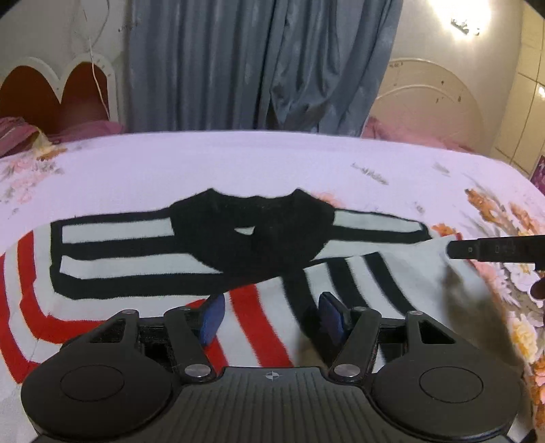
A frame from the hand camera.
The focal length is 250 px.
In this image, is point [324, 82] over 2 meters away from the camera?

Nope

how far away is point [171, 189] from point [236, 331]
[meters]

0.177

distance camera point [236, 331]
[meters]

0.153

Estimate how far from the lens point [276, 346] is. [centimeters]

14.8

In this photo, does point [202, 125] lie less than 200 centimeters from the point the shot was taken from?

Yep

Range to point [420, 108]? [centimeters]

147.7

